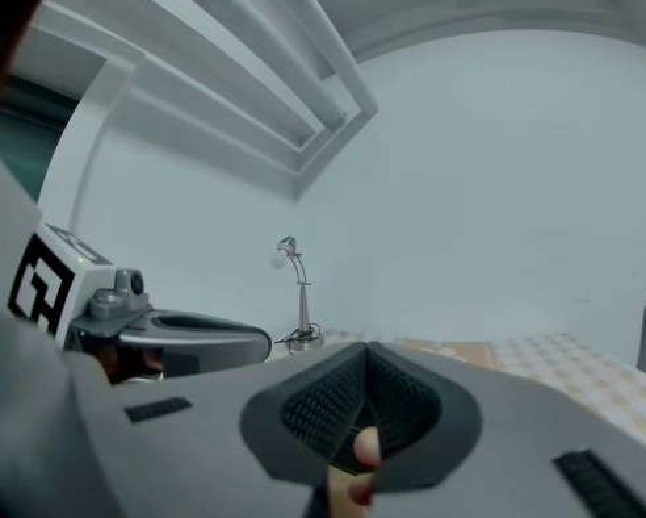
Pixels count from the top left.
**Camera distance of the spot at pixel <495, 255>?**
21.1 inches

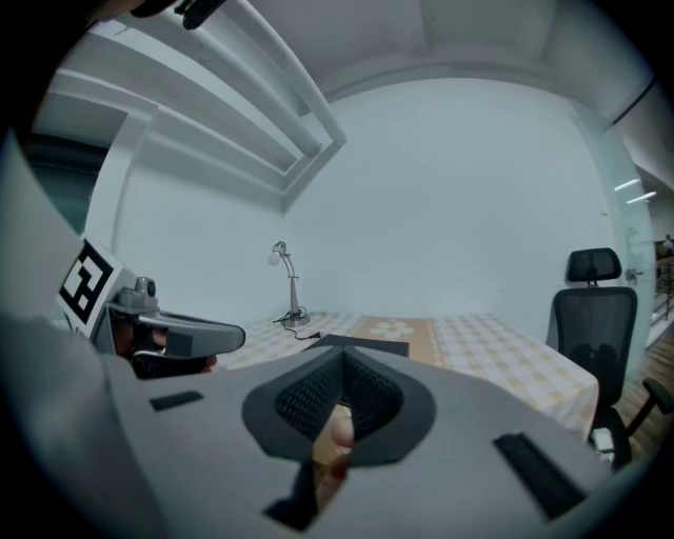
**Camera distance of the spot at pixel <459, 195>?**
25.7 inches

